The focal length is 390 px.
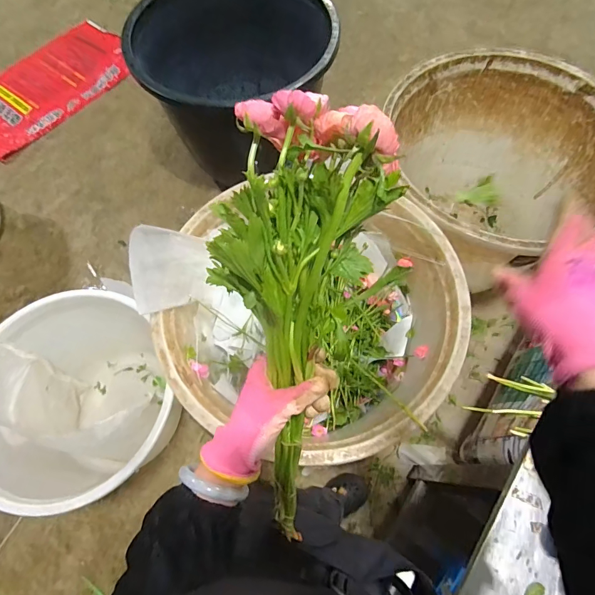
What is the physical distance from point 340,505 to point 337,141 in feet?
3.76

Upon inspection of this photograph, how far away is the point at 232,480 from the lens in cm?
34.9

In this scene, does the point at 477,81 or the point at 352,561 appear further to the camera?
the point at 477,81

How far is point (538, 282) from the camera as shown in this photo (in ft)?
1.04

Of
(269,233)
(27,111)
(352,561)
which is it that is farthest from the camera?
(27,111)

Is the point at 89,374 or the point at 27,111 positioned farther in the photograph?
the point at 27,111

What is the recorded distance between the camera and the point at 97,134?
1.89 m

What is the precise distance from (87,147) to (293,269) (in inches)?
77.82

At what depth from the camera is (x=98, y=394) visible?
1412 millimetres

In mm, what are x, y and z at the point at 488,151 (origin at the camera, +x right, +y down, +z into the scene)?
(801, -614, 1642)

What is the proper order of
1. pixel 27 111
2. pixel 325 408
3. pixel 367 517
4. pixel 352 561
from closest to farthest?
pixel 325 408 → pixel 352 561 → pixel 367 517 → pixel 27 111

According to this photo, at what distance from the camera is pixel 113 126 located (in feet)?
6.24

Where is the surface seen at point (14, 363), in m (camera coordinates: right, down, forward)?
(-0.791, 0.184, 1.090)

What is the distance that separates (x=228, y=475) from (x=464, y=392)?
1.23 metres

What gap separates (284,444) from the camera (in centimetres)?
39.0

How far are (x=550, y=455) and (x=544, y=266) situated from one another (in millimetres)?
146

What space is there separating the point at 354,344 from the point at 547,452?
0.92 m

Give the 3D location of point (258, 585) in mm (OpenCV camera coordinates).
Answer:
(-32, 237, 321)

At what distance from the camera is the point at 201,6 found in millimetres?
1354

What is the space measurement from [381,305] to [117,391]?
989 millimetres

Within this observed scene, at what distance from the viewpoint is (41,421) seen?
111.7 cm

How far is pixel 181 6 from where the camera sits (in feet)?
4.40
